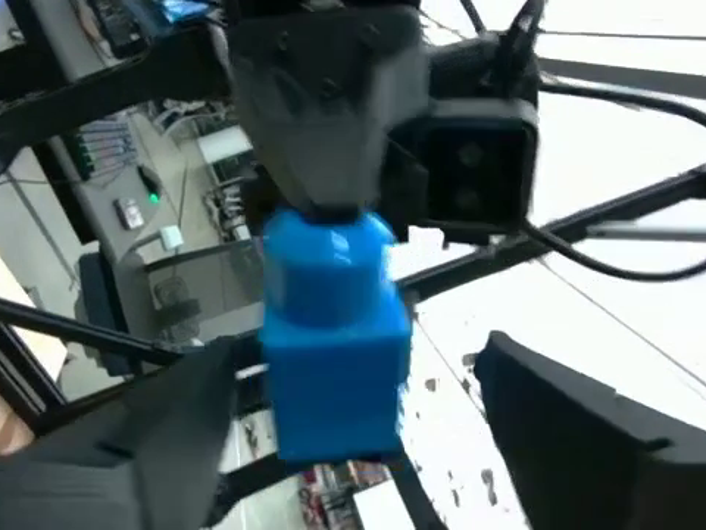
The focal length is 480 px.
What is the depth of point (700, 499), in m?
0.05
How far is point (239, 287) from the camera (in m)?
2.18
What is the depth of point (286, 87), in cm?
13.2
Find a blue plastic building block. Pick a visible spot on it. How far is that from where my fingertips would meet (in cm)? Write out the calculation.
Where the fingertips would meet: at (358, 352), depth ≈ 11.0 cm
Blue plastic building block: at (337, 324), depth ≈ 9.5 cm
Forward = object depth − fingertip depth = 9.5 − 11.0 = -1.5 cm
Right of the fingertips ≈ -0.6 cm
Down from the fingertips ≈ -0.8 cm
Straight-line distance = √(forward² + right² + down²) = √((-1.5)² + (-0.6)² + (-0.8)²) = 1.8 cm
